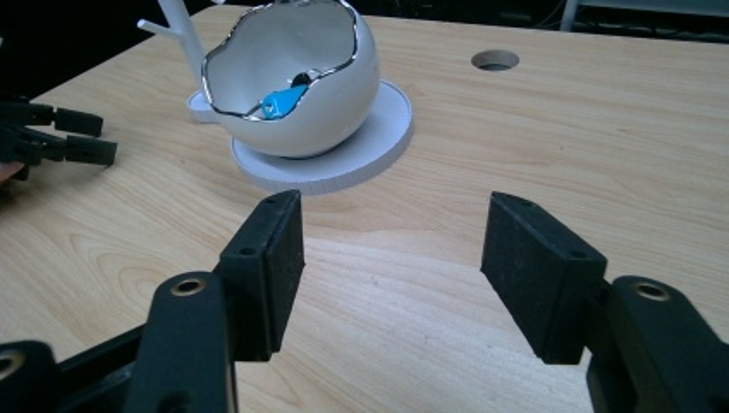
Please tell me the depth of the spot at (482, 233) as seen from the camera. 0.249 metres
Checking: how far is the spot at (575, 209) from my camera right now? 0.252 metres
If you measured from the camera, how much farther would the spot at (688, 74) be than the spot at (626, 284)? 0.272 metres
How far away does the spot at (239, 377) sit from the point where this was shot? 0.207 metres
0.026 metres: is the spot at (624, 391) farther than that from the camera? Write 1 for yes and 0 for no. 1
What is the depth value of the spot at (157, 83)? 0.485 metres
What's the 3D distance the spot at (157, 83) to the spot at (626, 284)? 0.553 metres
